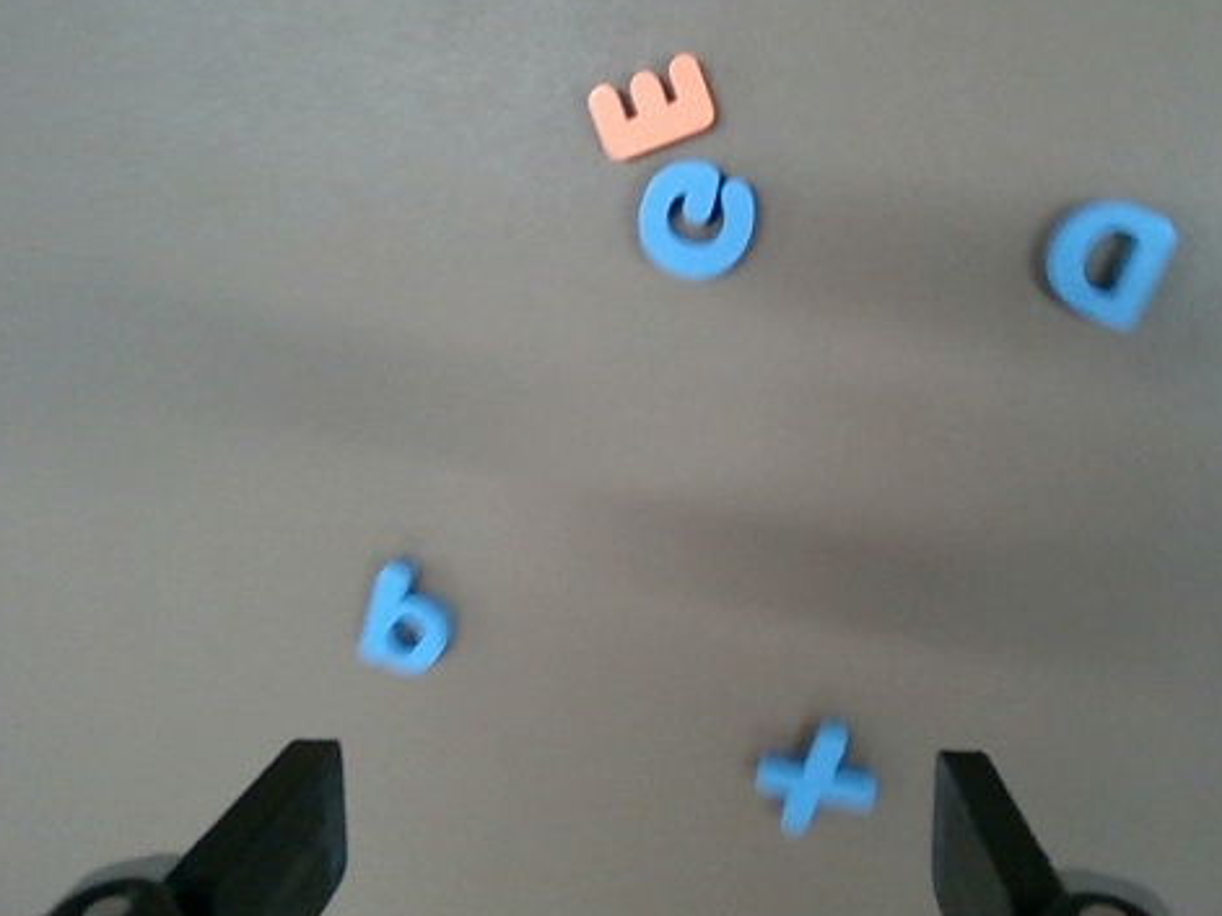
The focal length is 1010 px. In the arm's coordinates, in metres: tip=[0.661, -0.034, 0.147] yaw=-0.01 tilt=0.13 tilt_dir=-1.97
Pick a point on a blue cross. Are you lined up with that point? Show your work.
Blue cross: at (813, 782)
Going straight down, the gripper lands at: (694, 515)
Gap right in the image ~ 0.037 m
Gap up in the image ~ -0.089 m
Image right, in the arm's axes = (cos(yaw), sin(yaw)) = (cos(-0.01), sin(-0.01)) = (1.000, -0.010)
Image up, in the arm's axes = (-sin(yaw), cos(yaw)) = (0.010, 1.000)
Move = gap right * image right + gap up * image up = 0.037 * (1.000, -0.010) + (-0.089) * (0.010, 1.000) = (0.036, -0.089) m
New position = tip + move = (0.661, -0.034) + (0.036, -0.089) = (0.697, -0.123) m
Distance to move = sqrt(0.036**2 + (-0.089)**2) = 0.096 m
Lined up (within 0.02 m)? 0.096 >= 0.02, so no
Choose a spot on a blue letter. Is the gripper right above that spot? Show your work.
Blue letter: at (1114, 302)
Going straight down, the gripper lands at: (694, 515)
Gap right in the image ~ 0.119 m
Gap up in the image ~ 0.065 m
Image right, in the arm's axes = (cos(yaw), sin(yaw)) = (cos(-0.01), sin(-0.01)) = (1.000, -0.010)
Image up, in the arm's axes = (-sin(yaw), cos(yaw)) = (0.010, 1.000)
Move = gap right * image right + gap up * image up = 0.119 * (1.000, -0.010) + 0.065 * (0.010, 1.000) = (0.120, 0.064) m
New position = tip + move = (0.661, -0.034) + (0.120, 0.064) = (0.781, 0.030) m
Distance to move = sqrt(0.120**2 + 0.064**2) = 0.136 m
Lined up (within 0.02 m)? 0.136 >= 0.02, so no
